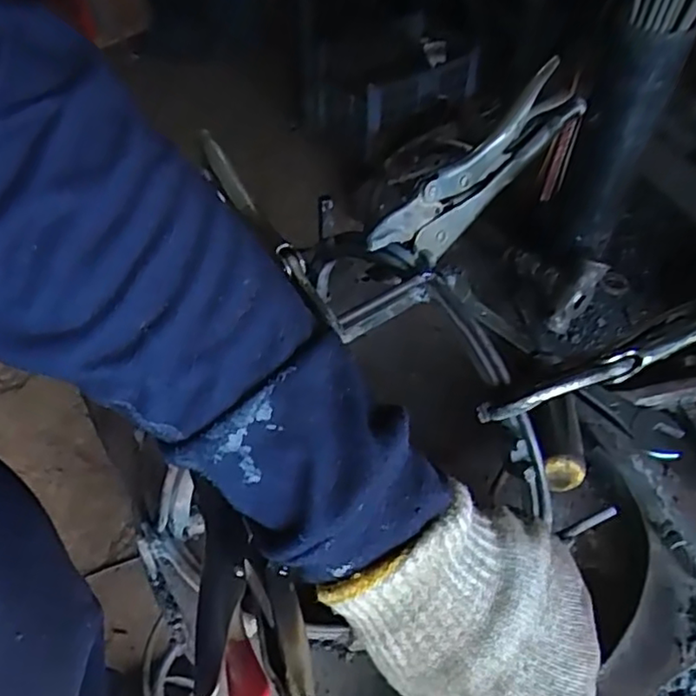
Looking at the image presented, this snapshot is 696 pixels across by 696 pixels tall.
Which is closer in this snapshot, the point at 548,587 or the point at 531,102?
the point at 548,587

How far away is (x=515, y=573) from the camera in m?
0.25

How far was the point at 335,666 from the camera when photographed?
0.33m

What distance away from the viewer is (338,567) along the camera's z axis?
0.23 metres

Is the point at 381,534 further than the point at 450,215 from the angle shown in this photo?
No

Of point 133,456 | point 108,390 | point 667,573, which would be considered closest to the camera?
point 108,390

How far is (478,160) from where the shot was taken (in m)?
0.39

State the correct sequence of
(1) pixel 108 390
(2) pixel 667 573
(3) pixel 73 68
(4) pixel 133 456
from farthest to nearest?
(4) pixel 133 456, (2) pixel 667 573, (1) pixel 108 390, (3) pixel 73 68

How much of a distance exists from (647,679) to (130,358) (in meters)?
0.30

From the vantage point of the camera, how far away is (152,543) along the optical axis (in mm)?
358

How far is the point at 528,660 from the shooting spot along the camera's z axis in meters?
0.24

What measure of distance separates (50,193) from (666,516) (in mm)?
375

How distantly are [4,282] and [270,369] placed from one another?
94mm

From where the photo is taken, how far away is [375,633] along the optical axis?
0.786ft

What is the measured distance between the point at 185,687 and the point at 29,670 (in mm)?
900

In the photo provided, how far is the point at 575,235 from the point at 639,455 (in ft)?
0.59

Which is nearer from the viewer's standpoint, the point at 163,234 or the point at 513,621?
the point at 163,234

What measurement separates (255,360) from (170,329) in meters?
0.03

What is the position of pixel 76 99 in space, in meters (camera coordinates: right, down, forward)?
(-0.087, -0.080, 0.208)

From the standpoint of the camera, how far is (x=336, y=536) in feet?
0.73

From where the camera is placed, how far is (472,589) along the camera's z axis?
0.794 feet

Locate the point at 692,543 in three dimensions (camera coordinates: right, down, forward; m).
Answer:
(0.202, 0.115, 0.380)

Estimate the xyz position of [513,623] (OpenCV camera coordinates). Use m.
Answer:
(0.061, 0.102, 0.241)
